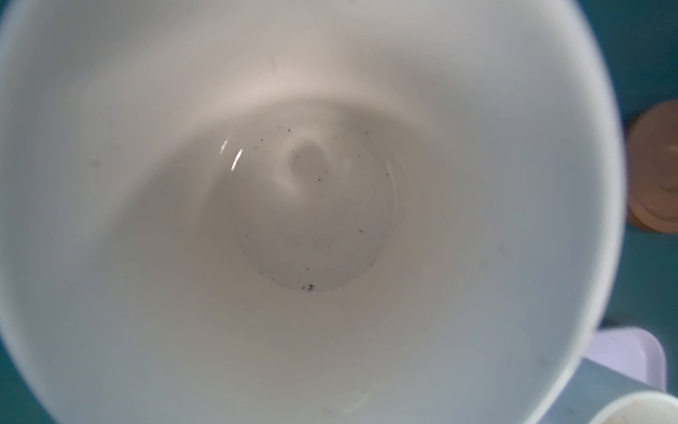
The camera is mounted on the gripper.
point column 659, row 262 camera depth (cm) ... 28
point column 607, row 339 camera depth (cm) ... 27
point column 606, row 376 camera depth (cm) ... 18
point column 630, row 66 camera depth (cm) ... 28
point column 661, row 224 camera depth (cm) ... 27
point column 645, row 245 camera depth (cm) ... 28
